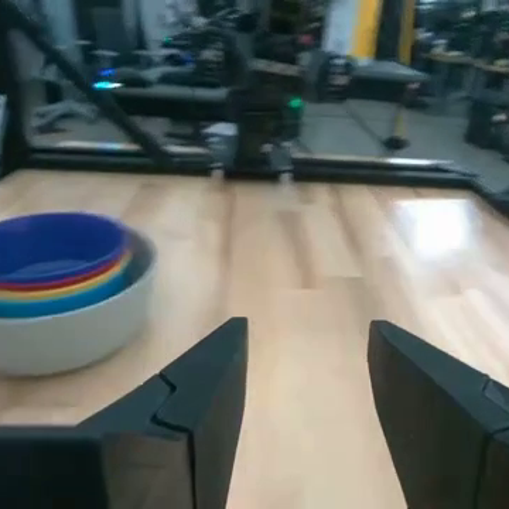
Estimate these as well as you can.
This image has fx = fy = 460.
Up or down in the image to point at the pale grey bowl @ x=40, y=337?
Answer:
In the wrist camera frame, the gripper points at the pale grey bowl @ x=40, y=337 by going down.
Is the pale grey bowl @ x=40, y=337 right of the gripper or left of it?
Answer:
The pale grey bowl @ x=40, y=337 is positioned to the gripper's left.
Is the dark blue bowl @ x=40, y=246 positioned to the left or right of the gripper in this frame?
Answer:
Relative to the end effector, the dark blue bowl @ x=40, y=246 falls on the left.
Along the direction of approach, how far does the pale grey bowl @ x=40, y=337 lie ahead of the tips (cm)?
Answer:
The forward offset of the pale grey bowl @ x=40, y=337 from the gripper's fingertips along the gripper's axis is 15 centimetres.
find the forward offset of the dark blue bowl @ x=40, y=246 from the fingertips along the gripper's axis
I need it in cm.
Answer:
The approach-axis offset between the TCP and the dark blue bowl @ x=40, y=246 is 25 centimetres.
